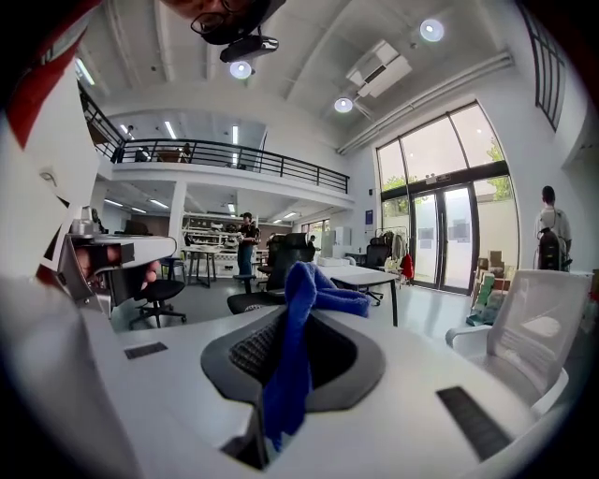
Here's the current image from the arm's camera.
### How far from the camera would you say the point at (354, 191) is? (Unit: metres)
4.747 metres

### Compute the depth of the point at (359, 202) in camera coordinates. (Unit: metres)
4.539 metres

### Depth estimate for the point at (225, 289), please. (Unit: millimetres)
2451 millimetres

